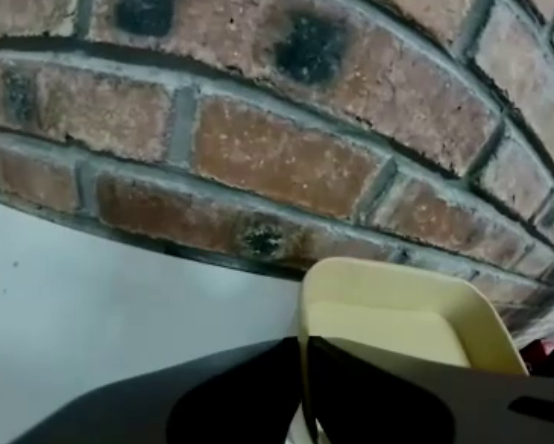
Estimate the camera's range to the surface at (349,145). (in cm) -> 11.9 cm.
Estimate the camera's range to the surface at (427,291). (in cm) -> 14.5 cm.
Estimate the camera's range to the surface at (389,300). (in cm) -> 14.7 cm.
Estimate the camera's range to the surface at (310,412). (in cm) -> 8.8 cm.
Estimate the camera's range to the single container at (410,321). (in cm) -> 14.6 cm.
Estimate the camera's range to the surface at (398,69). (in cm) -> 9.2 cm.
